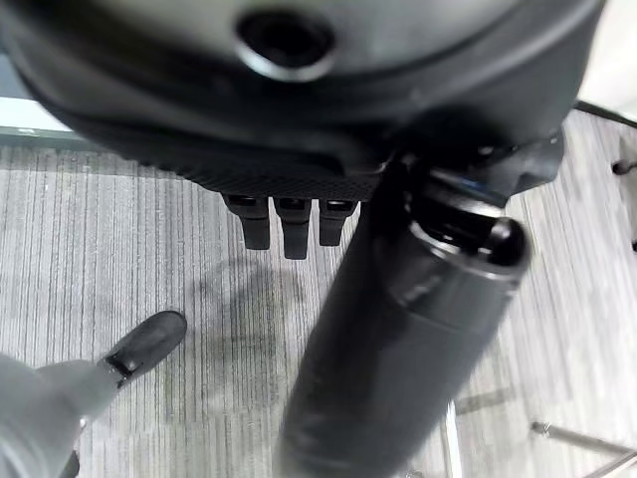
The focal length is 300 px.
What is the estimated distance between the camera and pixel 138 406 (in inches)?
20.08

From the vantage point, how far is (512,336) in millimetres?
865

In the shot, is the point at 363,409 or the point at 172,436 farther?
the point at 172,436

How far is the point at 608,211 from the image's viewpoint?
1.18m

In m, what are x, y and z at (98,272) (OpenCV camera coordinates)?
(-0.404, 0.037, 0.519)

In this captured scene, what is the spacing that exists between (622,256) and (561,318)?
0.50 metres

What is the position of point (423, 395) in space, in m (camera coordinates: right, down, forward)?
(0.022, 0.034, 0.071)

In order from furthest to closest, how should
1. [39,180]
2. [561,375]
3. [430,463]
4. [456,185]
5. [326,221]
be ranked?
[561,375]
[430,463]
[39,180]
[326,221]
[456,185]

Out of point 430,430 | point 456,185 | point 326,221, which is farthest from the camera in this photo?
point 326,221

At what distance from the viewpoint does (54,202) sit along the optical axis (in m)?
0.51

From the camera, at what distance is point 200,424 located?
53.9 cm

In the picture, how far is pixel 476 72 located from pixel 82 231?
0.66 m

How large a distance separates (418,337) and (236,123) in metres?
0.06

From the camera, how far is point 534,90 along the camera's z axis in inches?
1.95

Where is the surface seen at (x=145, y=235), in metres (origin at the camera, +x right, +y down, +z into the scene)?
(-0.344, -0.028, 0.556)

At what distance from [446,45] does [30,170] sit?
711 millimetres

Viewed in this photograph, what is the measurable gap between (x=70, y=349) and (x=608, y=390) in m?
1.49

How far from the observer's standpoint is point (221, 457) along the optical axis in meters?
0.54

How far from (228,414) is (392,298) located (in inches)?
24.02

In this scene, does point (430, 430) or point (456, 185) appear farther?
point (430, 430)

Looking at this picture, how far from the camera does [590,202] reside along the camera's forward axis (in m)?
1.14

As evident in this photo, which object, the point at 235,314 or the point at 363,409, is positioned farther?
the point at 235,314

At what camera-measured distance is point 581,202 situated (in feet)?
3.66
